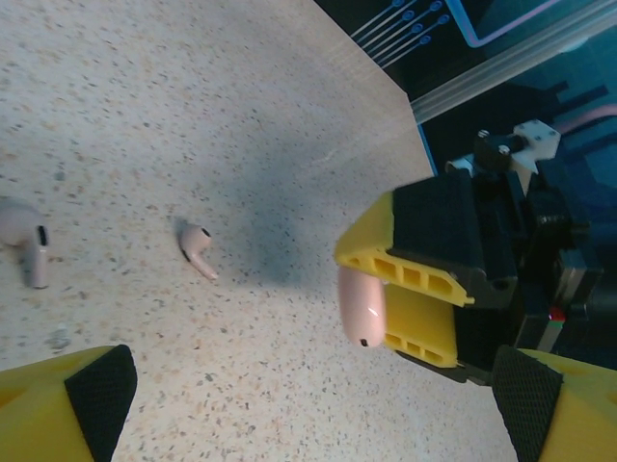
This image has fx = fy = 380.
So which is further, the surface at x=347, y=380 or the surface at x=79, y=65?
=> the surface at x=347, y=380
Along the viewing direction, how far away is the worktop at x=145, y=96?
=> ~22 centimeters
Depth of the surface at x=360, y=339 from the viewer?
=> ~17 centimeters
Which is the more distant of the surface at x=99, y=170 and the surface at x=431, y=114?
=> the surface at x=431, y=114
